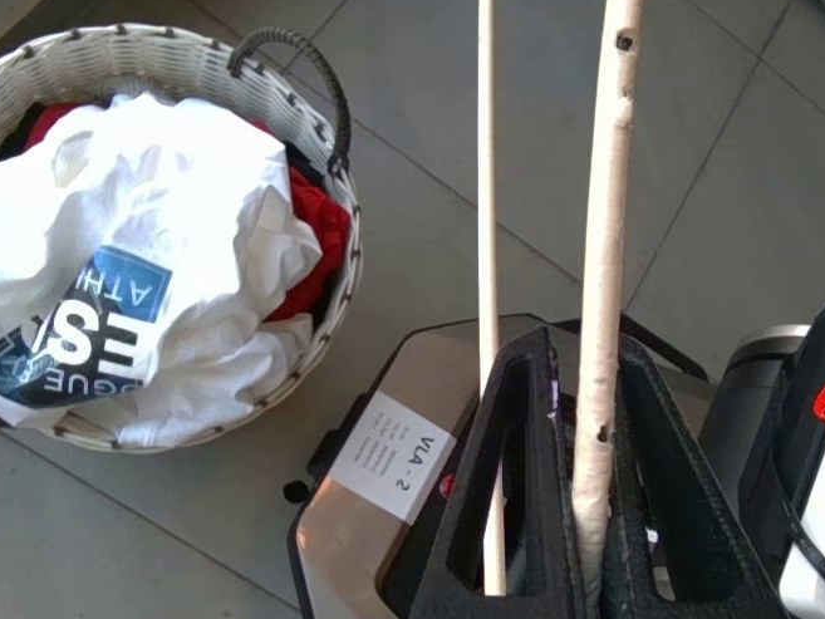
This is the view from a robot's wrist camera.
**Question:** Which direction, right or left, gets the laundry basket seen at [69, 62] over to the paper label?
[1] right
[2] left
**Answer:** 1

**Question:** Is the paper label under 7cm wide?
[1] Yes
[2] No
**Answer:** 2

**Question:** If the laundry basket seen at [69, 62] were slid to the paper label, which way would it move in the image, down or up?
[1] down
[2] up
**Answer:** 1

